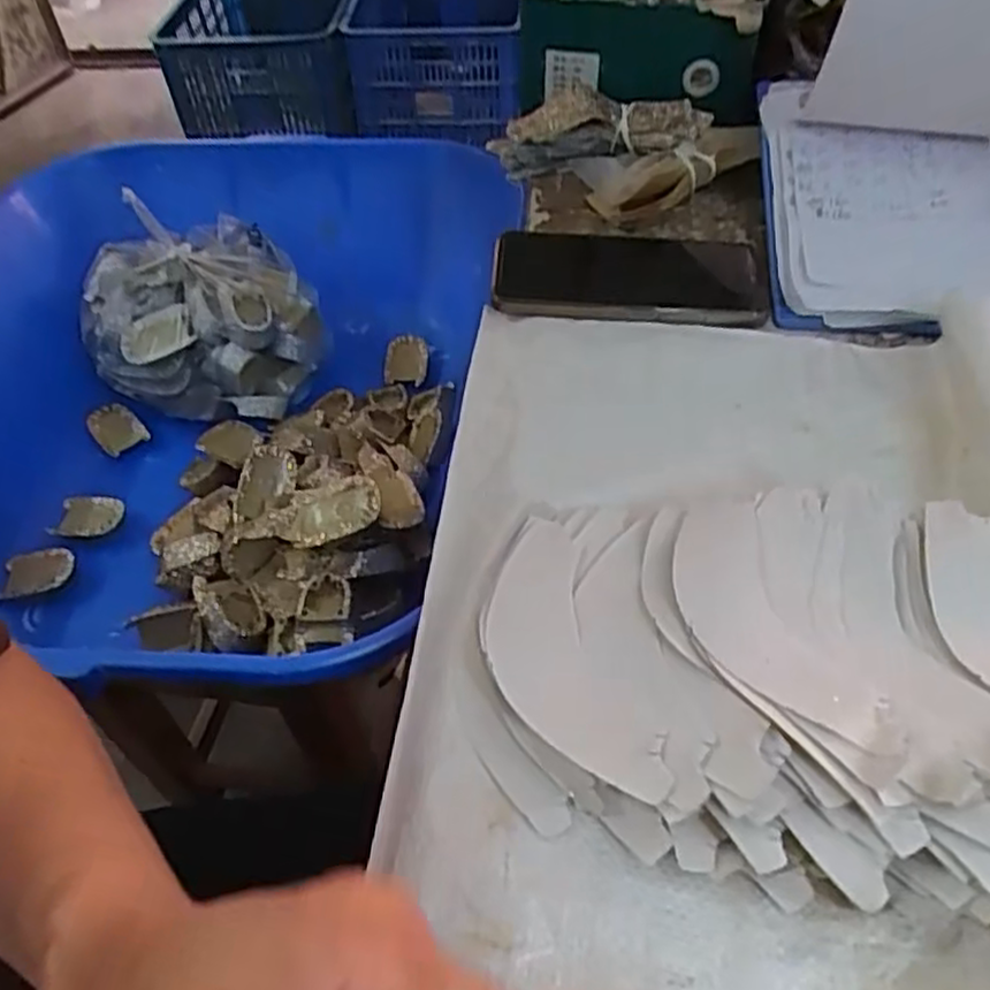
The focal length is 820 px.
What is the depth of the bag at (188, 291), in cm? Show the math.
Edge pixels: (87, 269), (318, 366)
Real size ≈ 23.3 cm
Size in pixels = √((318 - 87)² + (366 - 269)²) = 251 px
Distance = focal length × real size / size in pixels = 820 × 23.3 / 251 = 76.1 cm
